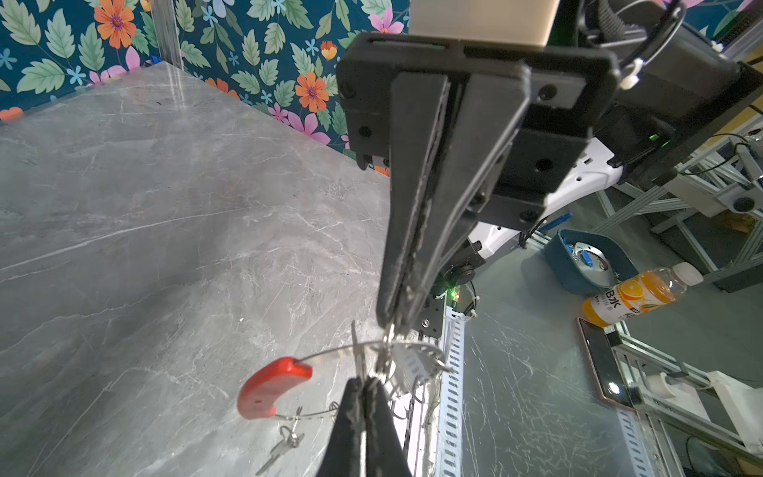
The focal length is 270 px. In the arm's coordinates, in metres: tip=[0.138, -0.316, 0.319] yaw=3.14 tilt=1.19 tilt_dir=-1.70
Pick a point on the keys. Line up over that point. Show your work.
Keys: pixel (285, 443)
Spot straight below the gripper: (282, 459)
Error right in the picture ≈ -0.001 m
Error up in the picture ≈ 0.013 m
Picture right, in the arm's axes = (cos(yaw), sin(yaw)) = (cos(3.14), sin(3.14)) = (-1.000, 0.002)
Picture up, in the arm's axes = (-sin(yaw), cos(yaw)) = (-0.002, -1.000)
Move = error right · picture right + error up · picture up = -0.001 · (-1.000, 0.002) + 0.013 · (-0.002, -1.000) = (0.001, -0.013) m
Goal = tip + move = (0.138, -0.316) + (0.001, -0.013) = (0.139, -0.329) m
Distance to move = √(0.001² + (-0.013)²) = 0.013 m
Lined up before the move (within 0.02 m)? 0.013 < 0.02, so yes
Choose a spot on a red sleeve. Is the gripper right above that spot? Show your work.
Red sleeve: pixel (272, 386)
Spot straight below the gripper: (282, 459)
Error right in the picture ≈ -0.031 m
Error up in the picture ≈ 0.010 m
Picture right, in the arm's axes = (cos(yaw), sin(yaw)) = (cos(3.14), sin(3.14)) = (-1.000, 0.002)
Picture up, in the arm's axes = (-sin(yaw), cos(yaw)) = (-0.002, -1.000)
Move = error right · picture right + error up · picture up = -0.031 · (-1.000, 0.002) + 0.010 · (-0.002, -1.000) = (0.031, -0.010) m
Goal = tip + move = (0.138, -0.316) + (0.031, -0.010) = (0.169, -0.326) m
Distance to move = √(0.031² + (-0.010)²) = 0.033 m
Lined up (within 0.02 m)? 0.033 ≥ 0.02, so no
